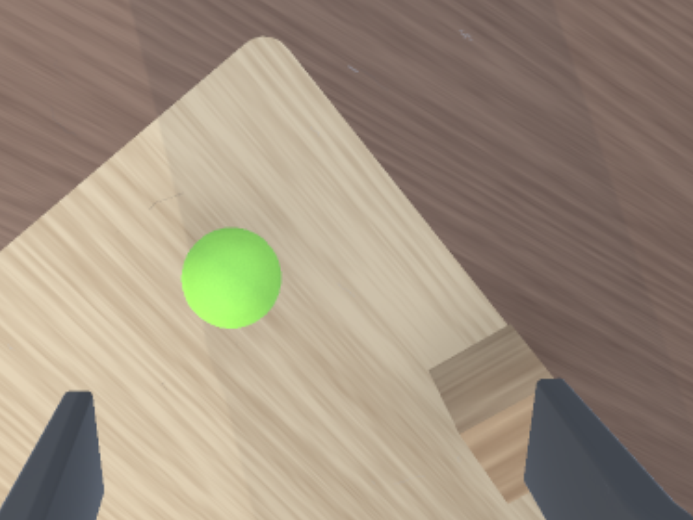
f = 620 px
**Question:** Does the gap between the lens and the ball located at (231, 277) exceed 15in?
**Answer:** no

**Question:** how far is point (428, 283) from the cube located at (493, 403) in real life
Round it. Tell me briefly.
**Answer:** About 2in apart.

**Question:** Is point (509, 311) further back in the scene than point (366, 164)?
**Answer:** yes

**Question:** Are the camera and point (194, 301) separated by more than 18in?
**Answer:** no

